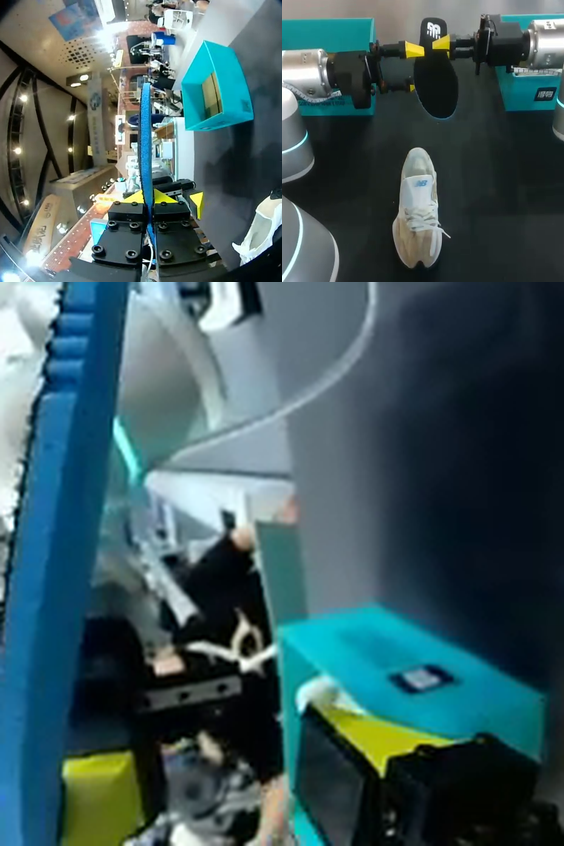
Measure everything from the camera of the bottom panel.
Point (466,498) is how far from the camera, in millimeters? Its depth is about 554 mm.
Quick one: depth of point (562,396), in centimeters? 39.4 cm, roughly.
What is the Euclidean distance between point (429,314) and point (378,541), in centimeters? 30.8 cm or so.
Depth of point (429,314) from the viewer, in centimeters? Depth: 53.0 cm.
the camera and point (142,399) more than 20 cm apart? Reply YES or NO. YES
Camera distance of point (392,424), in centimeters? 66.5 cm.
